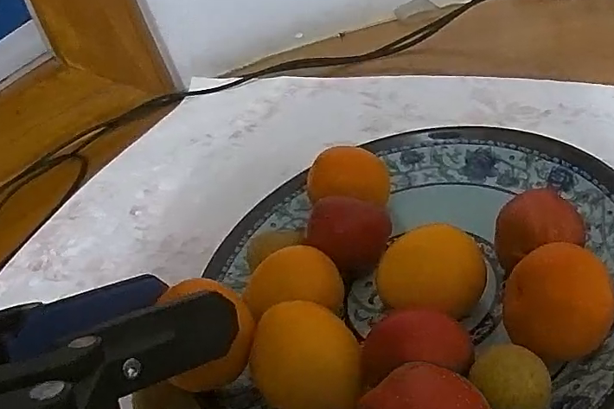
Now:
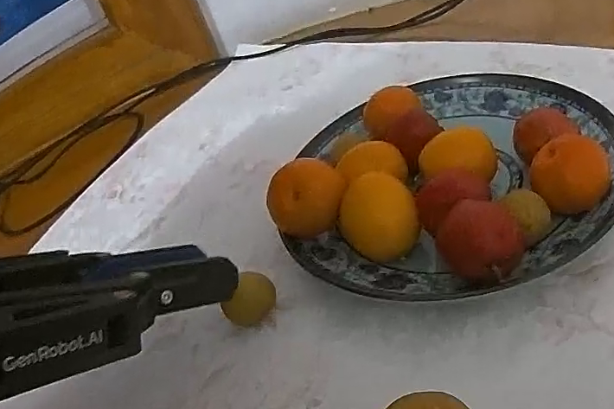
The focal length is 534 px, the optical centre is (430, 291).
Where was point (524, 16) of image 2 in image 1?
[518, 44]
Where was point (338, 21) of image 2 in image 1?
[305, 49]
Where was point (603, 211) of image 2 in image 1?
out of view
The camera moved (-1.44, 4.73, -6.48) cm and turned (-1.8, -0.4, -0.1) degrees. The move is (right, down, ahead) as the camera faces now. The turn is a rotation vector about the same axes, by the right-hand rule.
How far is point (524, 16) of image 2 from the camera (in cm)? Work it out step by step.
Match in image 1: (518, 44)
Lens distortion: too large to triangulate
Estimated depth ≈ 42.2 cm
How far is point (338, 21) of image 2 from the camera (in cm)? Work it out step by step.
Match in image 1: (305, 49)
Lens distortion: too large to triangulate
Estimated depth ≈ 50.4 cm
